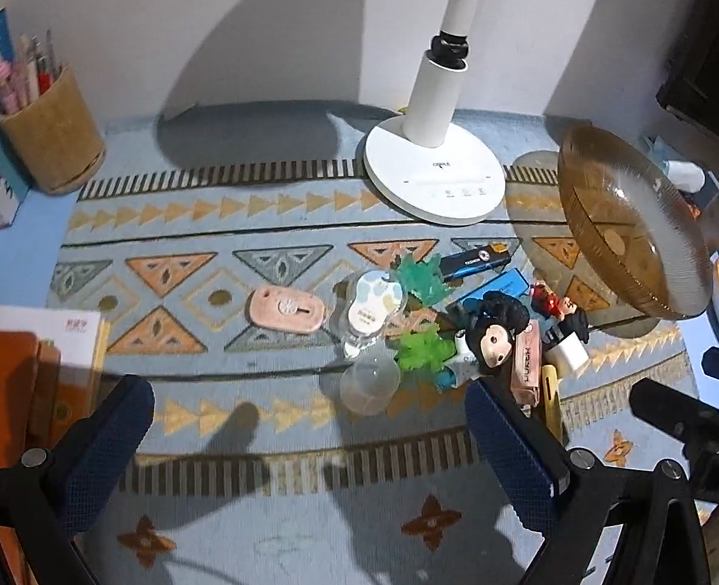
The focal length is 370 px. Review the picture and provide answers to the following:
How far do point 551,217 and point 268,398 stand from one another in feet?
1.182

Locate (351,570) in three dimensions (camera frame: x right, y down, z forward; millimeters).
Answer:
(2, 191, 207)

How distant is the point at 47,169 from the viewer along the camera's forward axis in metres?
0.271

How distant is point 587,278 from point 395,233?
0.226m

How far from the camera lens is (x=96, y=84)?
29.7cm

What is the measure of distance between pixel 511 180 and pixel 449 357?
255 mm

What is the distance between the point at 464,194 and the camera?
0.358 metres

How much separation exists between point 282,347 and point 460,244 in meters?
0.193

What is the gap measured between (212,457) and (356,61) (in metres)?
0.406

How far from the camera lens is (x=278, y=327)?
0.274 metres

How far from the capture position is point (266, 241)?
0.316m

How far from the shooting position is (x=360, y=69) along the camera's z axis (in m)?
0.368

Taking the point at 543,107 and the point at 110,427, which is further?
the point at 543,107

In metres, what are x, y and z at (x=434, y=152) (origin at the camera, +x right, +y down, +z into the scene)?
(0.085, -0.149, 0.381)

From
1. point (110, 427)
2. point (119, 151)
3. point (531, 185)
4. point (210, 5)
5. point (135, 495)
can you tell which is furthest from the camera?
point (531, 185)

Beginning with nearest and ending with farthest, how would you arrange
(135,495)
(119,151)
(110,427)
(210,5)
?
(110,427) → (135,495) → (210,5) → (119,151)

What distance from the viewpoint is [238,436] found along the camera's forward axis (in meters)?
0.239

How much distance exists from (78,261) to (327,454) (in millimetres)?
278

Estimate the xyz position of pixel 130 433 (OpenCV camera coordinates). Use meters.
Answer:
(-0.063, 0.042, 0.086)

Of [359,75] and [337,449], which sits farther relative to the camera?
[359,75]

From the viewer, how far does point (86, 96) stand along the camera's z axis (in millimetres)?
305

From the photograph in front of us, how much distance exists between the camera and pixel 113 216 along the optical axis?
11.93 inches
